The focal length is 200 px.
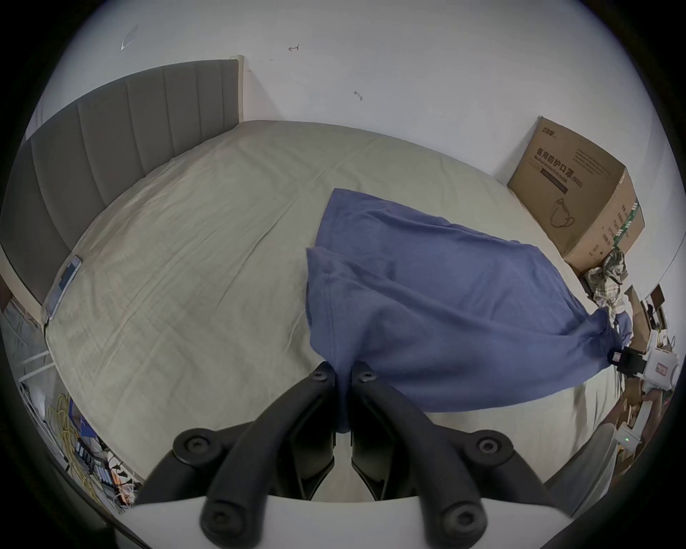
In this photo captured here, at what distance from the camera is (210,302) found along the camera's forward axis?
0.194 metres

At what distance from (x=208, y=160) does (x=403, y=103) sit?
0.839m

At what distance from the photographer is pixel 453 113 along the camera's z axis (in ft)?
2.143

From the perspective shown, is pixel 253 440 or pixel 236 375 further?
pixel 236 375

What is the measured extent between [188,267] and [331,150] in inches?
19.39

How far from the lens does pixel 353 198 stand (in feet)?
1.138

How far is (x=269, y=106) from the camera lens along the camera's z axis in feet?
2.429

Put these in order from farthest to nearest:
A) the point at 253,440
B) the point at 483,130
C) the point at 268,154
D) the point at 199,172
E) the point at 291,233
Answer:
1. the point at 483,130
2. the point at 268,154
3. the point at 199,172
4. the point at 291,233
5. the point at 253,440

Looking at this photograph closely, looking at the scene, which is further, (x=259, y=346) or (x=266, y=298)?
(x=266, y=298)

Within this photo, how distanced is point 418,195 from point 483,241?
179mm

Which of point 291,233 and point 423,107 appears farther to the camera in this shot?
point 423,107

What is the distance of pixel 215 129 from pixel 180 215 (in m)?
0.671

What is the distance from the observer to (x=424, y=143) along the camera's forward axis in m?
0.812

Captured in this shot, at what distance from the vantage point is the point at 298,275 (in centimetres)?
23.6

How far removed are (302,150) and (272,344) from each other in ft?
1.723

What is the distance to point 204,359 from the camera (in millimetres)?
157

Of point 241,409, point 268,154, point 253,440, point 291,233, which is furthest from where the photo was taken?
point 268,154

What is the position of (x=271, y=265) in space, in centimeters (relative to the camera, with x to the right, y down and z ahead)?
(-8.9, -1.2, 23.8)

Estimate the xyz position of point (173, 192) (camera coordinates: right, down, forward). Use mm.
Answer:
(-366, -178, 311)

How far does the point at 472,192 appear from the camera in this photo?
1.763 ft

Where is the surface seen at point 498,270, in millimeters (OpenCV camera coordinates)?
(272, -9, 289)

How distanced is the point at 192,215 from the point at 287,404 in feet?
1.146

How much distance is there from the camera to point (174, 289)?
0.632 ft
